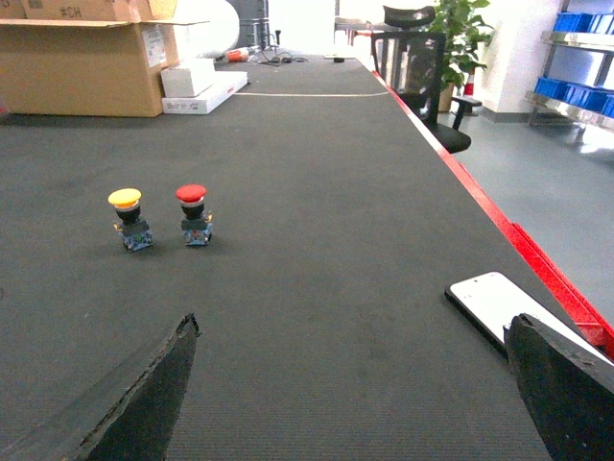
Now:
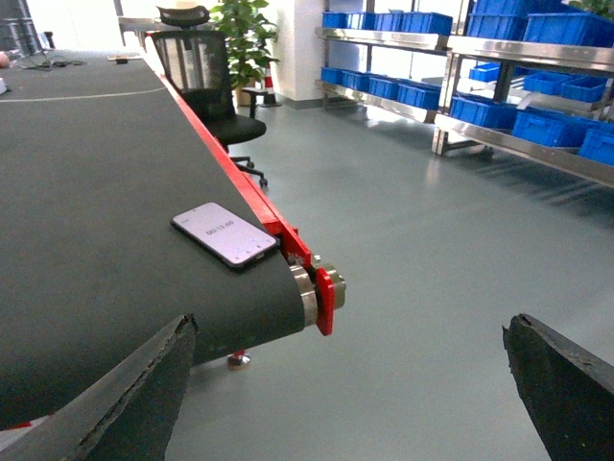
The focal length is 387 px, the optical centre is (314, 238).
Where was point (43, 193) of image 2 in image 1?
[286, 207]
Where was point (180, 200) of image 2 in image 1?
[445, 254]
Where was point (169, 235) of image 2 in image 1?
[445, 313]
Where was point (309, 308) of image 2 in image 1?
out of view
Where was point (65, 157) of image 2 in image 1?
[302, 163]
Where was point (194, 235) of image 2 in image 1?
[485, 325]
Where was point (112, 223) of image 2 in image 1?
[366, 269]
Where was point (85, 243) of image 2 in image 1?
[341, 294]
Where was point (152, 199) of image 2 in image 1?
[405, 241]
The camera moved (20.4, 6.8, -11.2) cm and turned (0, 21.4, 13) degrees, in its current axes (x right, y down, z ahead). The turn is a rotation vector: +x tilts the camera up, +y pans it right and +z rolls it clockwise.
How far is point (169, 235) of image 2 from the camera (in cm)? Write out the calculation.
Same point in image 1: (445, 313)
Lens distortion: small
With the camera's turn undone = (445, 313) rotated by (0, -21.4, -13) degrees = (309, 295)
Disparity in x = 309 - 169 = 140 px
Pixels from centre = 309 - 314 = -5 px
Depth = (focal length × move right - pixels from centre × move ahead) / disparity = (387 × 20.4 - (-5) × (-11.2)) / 140 = (7894.8 - 56) / 140 = 7838.8 / 140 = 56.0 cm
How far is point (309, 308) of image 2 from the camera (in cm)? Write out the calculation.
Same point in image 1: out of view, so can't triangulate
Depth ≈ 48.5 cm
